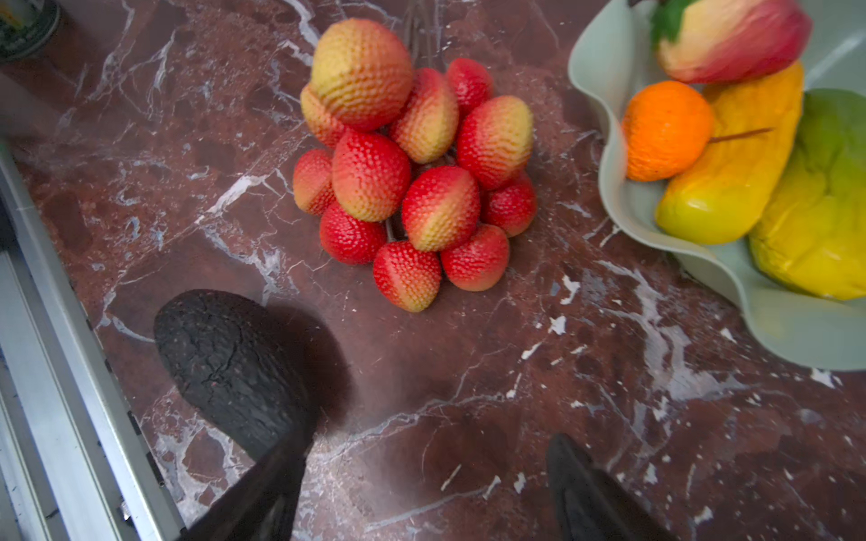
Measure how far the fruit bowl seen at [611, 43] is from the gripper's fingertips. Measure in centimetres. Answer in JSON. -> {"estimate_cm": 20.4}
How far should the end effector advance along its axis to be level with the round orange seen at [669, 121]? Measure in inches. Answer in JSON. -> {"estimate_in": 4.3}
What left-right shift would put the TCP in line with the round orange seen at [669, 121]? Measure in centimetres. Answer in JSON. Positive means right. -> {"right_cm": 13.0}
